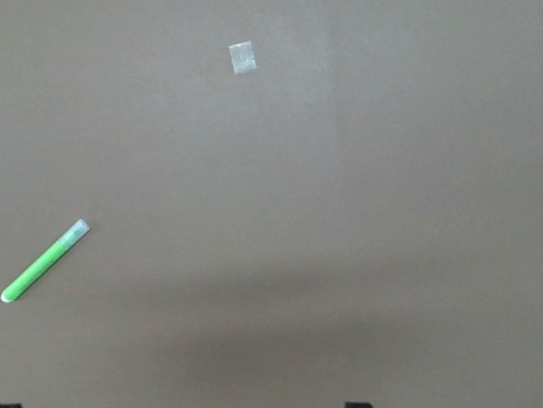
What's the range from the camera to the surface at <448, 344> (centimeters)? The camera is 60 cm from the surface at <448, 344>.
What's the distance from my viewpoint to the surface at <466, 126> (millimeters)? I'd say 580 mm.
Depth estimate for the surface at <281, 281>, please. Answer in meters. 0.59 m.
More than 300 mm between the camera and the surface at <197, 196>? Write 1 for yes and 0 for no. 1
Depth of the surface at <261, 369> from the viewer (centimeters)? Estimated at 60 cm.
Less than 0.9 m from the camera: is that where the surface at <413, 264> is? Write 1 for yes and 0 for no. 1
